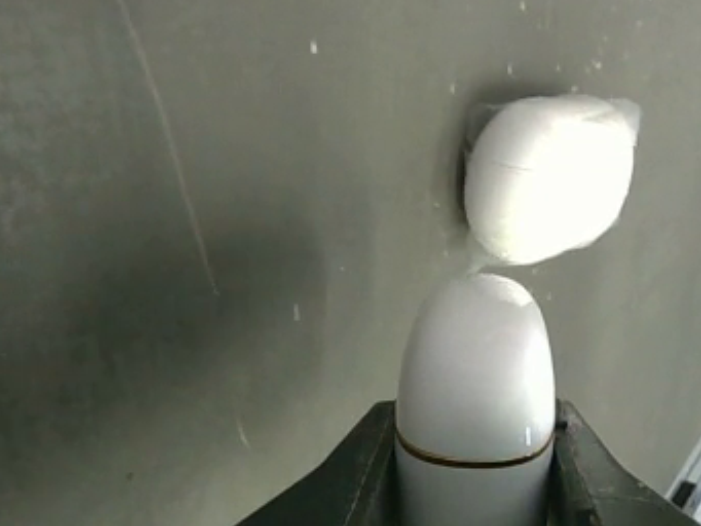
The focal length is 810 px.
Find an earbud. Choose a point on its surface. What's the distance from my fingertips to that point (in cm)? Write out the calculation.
Where the fingertips would meet: pixel (474, 421), depth: about 14.9 cm
Earbud: pixel (473, 409), depth: about 10.7 cm
Ahead = object depth - fingertip depth = 10.7 - 14.9 = -4.2 cm
Right of the fingertips: about 0.0 cm
Down from the fingertips: about -0.7 cm
Total distance = sqrt(ahead^2 + right^2 + down^2) = sqrt((-4.2)^2 + 0.0^2 + (-0.7)^2) = 4.3 cm
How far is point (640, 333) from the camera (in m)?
0.363
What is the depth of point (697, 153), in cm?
37.3
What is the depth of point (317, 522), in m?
0.090
